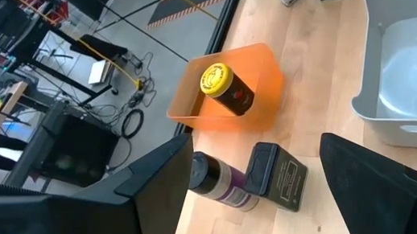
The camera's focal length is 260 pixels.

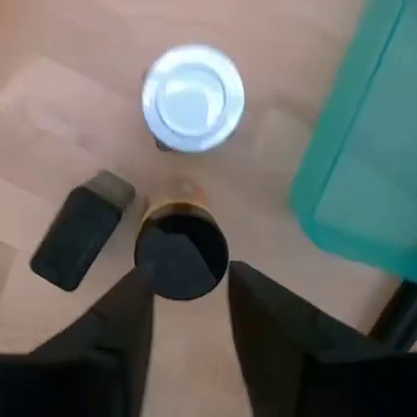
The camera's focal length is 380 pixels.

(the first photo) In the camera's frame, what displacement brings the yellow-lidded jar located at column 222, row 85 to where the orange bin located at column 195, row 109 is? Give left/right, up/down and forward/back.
left by 5.7cm, then down by 3.6cm, then forward by 15.9cm
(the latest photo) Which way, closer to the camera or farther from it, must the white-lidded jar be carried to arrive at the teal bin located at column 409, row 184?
farther
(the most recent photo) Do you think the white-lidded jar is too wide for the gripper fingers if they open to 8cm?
no
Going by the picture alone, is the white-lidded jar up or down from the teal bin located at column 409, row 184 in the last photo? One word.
up
